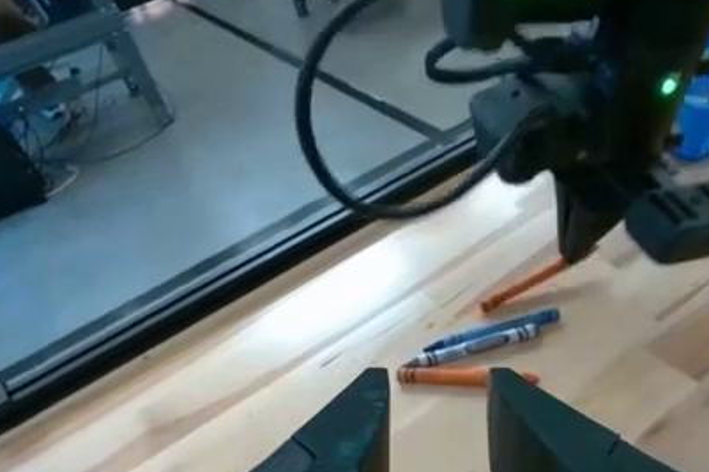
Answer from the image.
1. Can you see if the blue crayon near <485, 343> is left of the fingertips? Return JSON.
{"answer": false}
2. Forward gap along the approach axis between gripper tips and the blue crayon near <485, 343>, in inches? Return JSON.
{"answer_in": 9.4}
